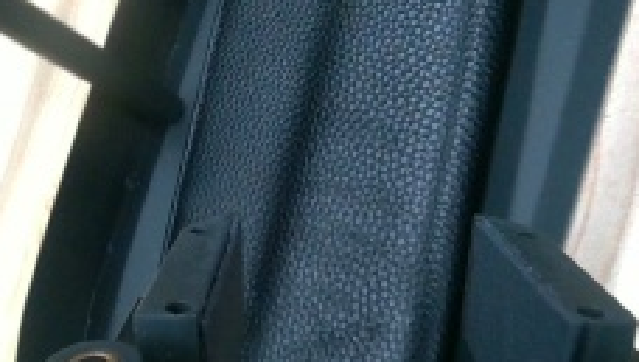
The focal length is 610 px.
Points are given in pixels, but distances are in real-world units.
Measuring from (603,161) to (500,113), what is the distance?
30 millimetres

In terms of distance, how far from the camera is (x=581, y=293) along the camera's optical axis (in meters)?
0.078

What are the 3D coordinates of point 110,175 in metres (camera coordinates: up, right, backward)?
(0.002, -0.073, -0.211)

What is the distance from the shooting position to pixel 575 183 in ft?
0.543

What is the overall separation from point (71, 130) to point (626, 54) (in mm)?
202

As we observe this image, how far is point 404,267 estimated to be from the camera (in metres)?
0.158

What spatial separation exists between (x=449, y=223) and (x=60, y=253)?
12.6cm

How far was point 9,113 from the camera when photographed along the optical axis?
267 mm

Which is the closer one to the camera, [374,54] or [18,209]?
[374,54]

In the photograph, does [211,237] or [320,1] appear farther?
[320,1]

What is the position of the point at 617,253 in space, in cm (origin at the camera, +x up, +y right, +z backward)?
(-1.9, 7.7, -15.8)

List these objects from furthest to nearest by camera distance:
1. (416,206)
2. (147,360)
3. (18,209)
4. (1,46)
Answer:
(1,46)
(18,209)
(416,206)
(147,360)

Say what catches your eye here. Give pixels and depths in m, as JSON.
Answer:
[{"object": "wallet", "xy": [362, 147], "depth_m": 0.172}]

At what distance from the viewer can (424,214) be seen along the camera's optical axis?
0.525ft

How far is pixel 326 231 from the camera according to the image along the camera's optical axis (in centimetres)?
16.9

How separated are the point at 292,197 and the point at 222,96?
49 millimetres

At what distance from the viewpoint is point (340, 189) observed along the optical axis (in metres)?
0.171

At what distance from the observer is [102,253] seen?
0.210m
